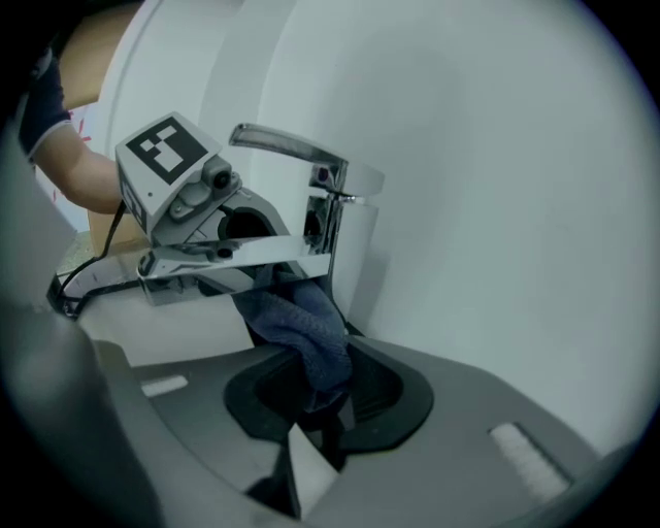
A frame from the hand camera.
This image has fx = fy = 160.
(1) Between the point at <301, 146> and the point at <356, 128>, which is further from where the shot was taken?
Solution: The point at <356, 128>
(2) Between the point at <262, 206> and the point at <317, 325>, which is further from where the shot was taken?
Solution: The point at <262, 206>
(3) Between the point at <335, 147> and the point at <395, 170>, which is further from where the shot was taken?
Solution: The point at <335, 147>
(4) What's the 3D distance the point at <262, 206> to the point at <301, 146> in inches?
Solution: 4.4 in
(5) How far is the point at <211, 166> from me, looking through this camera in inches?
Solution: 4.1 in
